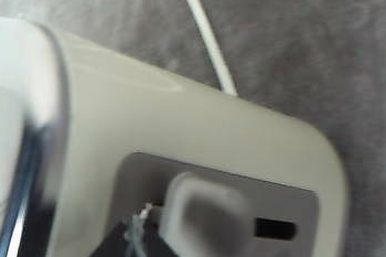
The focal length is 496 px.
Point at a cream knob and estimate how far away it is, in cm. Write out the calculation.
Location: (213, 230)
Edge pixels: (160, 216), (249, 246)
Span in pixels = √((249 - 160)² + (246 - 216)²) = 94 px
Actual span ≈ 2.7 cm
Distance from the camera = focal length × actual span / span in pixels = 496 × 2.7 / 94 = 14.2 cm
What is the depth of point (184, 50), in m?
0.370
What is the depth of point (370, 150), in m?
0.244
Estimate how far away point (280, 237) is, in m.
0.195
